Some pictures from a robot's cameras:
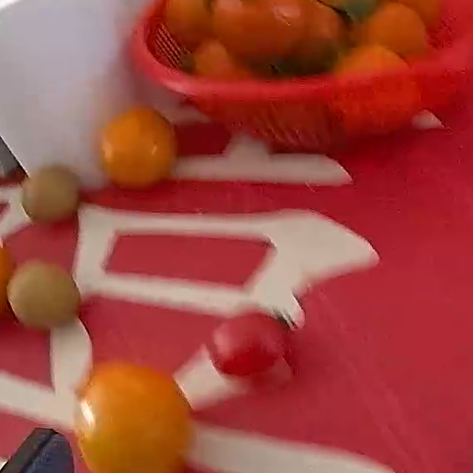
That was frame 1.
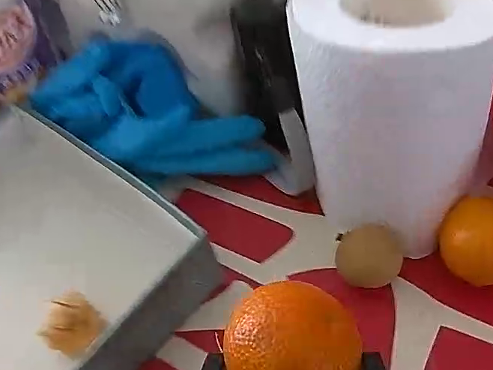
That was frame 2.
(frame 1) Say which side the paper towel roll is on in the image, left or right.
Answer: left
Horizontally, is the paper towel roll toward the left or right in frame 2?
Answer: right
